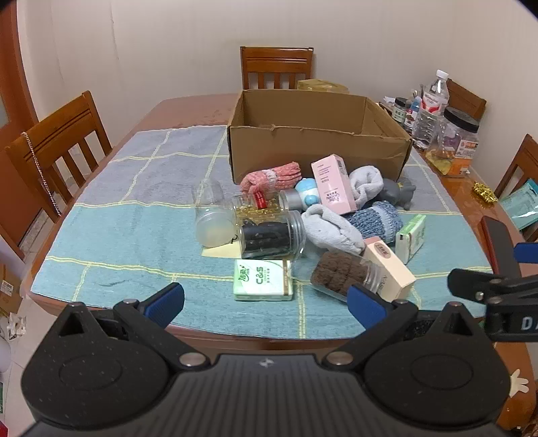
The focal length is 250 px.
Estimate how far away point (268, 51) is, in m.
1.07
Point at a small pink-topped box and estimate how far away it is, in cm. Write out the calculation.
Position in the image: (329, 170)
Opposite edges: (318, 189), (349, 181)
Size in pixels = sqrt((349 - 318)**2 + (189 - 181)**2) = 32 px
True size ~ 4.4 cm
Depth = focal length * true size / size in pixels = 250 * 4.4 / 32 = 34.4 cm
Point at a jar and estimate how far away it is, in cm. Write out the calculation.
Position in the image: (277, 237)
Opposite edges: (239, 236), (305, 234)
Size in pixels = sqrt((305 - 239)**2 + (236 - 234)**2) = 66 px
True size ~ 7.6 cm
Depth = focal length * true size / size in pixels = 250 * 7.6 / 66 = 28.8 cm
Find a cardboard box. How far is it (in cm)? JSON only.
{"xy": [275, 128], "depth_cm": 33.0}
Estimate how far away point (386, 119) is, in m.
0.41
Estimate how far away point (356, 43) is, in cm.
103.9
